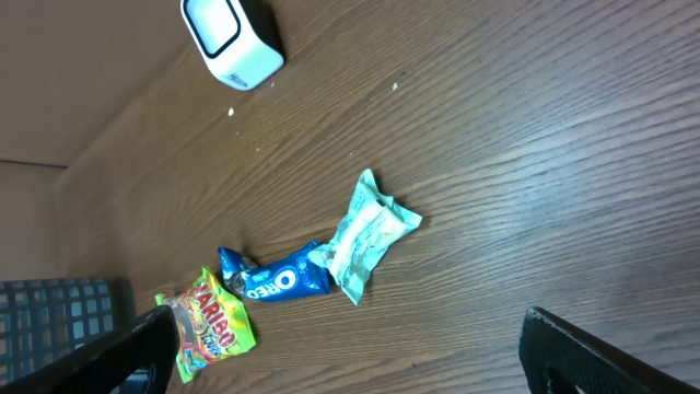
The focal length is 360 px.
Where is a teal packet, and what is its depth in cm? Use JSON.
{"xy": [377, 222], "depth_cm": 33.9}
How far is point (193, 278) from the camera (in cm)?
57.3
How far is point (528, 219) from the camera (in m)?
0.30
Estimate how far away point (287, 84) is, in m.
0.47
